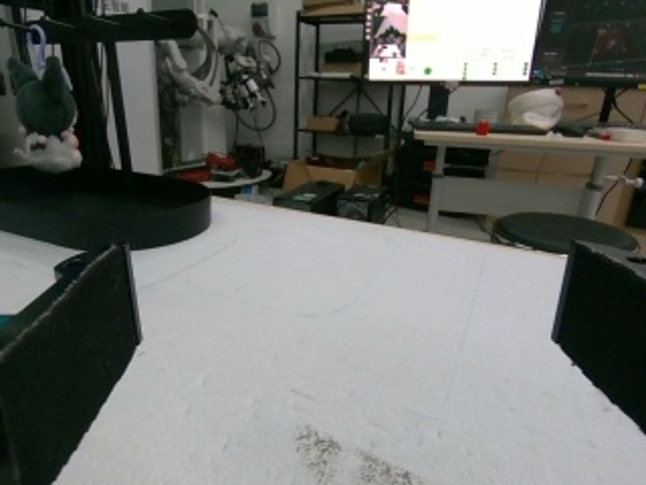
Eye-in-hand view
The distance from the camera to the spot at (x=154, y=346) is 23 cm.
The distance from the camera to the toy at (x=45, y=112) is 44 cm.
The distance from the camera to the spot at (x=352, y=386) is 21 cm.
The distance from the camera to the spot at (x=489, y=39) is 156 cm.
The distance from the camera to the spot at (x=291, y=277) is 32 cm.
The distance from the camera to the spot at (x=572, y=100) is 199 cm.
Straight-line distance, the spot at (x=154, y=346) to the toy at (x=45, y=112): 34 cm.
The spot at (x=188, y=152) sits 306 cm from the camera.
